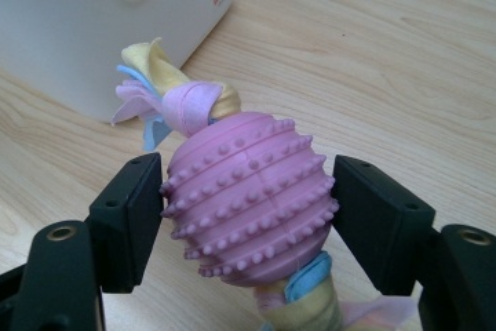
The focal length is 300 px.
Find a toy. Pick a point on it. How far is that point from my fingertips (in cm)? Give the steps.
Where the fingertips would meet: pixel (246, 182), depth ~ 11.2 cm
Toy: pixel (250, 210), depth ~ 8.0 cm
Forward = object depth - fingertip depth = 8.0 - 11.2 = -3.2 cm
Right of the fingertips ~ -0.2 cm
Down from the fingertips ~ 0.5 cm
Distance = sqrt(forward**2 + right**2 + down**2) = sqrt((-3.2)**2 + (-0.2)**2 + 0.5**2) = 3.2 cm
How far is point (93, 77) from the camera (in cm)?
16.5
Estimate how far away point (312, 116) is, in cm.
21.4
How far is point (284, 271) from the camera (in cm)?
8.2
